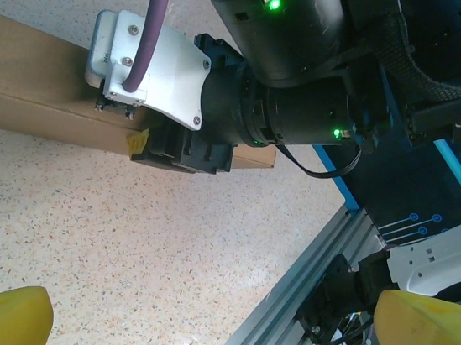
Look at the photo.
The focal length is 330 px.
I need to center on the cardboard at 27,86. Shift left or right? left
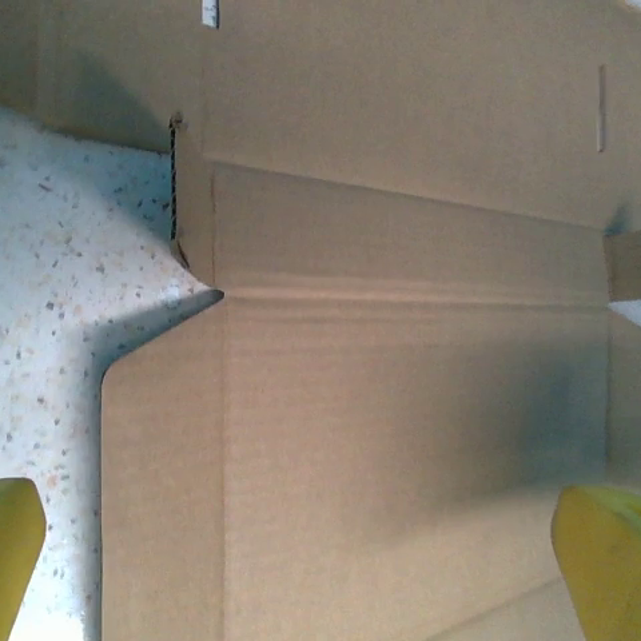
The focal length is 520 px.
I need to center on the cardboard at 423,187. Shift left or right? right
